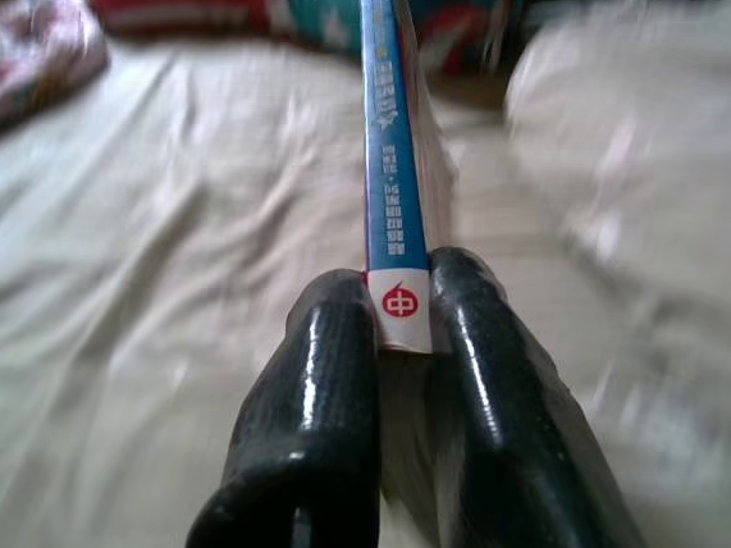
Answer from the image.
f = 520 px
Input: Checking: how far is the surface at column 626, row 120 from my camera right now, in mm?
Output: 388 millimeters.
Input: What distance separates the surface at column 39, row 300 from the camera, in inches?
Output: 17.3 inches.
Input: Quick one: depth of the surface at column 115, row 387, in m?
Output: 0.359 meters.
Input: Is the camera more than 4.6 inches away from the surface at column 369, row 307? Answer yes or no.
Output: No.
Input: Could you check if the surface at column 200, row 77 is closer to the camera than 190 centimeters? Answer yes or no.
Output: Yes.
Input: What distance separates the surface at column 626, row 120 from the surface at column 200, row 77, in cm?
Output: 64.2 centimeters.
